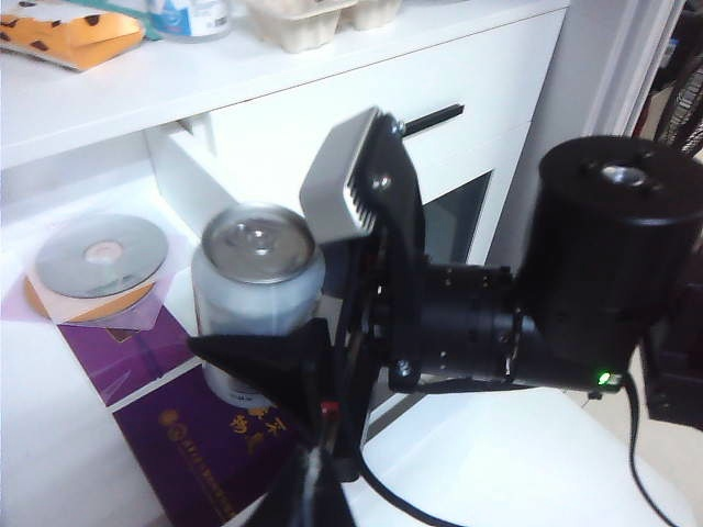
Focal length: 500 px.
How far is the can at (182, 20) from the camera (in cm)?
49.4
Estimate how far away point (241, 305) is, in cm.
22.9
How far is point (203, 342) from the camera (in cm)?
25.0
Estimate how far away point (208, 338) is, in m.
0.250
